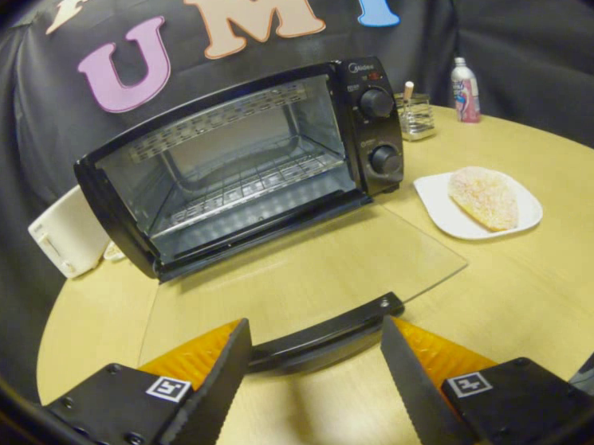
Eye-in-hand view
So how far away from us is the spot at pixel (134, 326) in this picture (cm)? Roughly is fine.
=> 24 centimeters
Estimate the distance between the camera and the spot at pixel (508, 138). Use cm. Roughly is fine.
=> 39 centimeters
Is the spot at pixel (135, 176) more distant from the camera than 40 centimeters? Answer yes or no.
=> no
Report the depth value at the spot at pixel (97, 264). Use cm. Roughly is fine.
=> 42 centimeters
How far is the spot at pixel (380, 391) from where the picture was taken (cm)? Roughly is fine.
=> 13 centimeters
